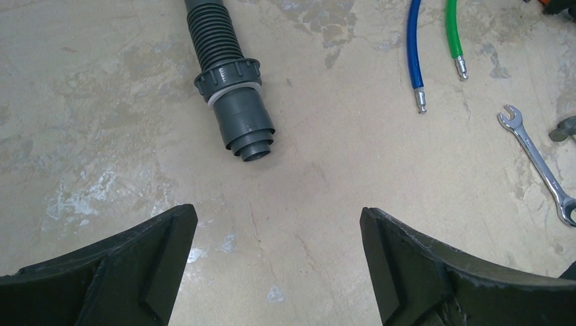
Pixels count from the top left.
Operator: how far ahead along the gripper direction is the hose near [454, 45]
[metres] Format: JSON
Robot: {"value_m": 0.301}
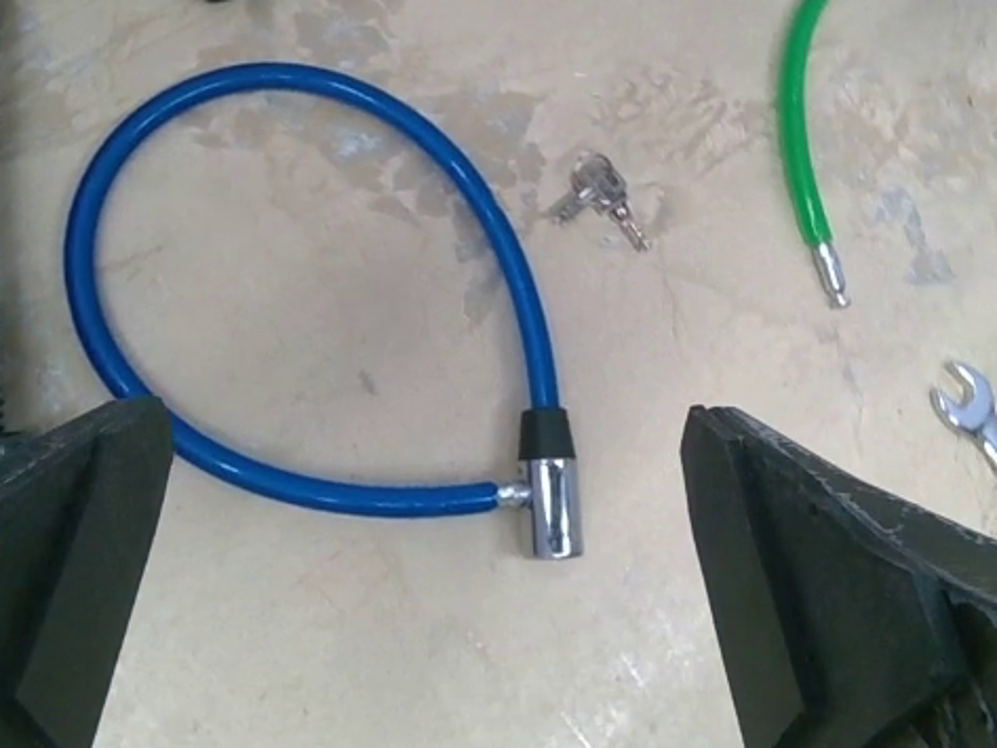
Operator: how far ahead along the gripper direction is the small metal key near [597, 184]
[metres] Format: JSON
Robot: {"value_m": 0.240}
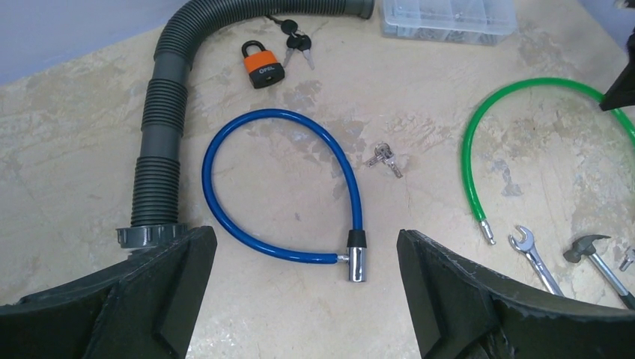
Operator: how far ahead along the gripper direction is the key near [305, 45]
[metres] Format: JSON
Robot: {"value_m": 0.377}
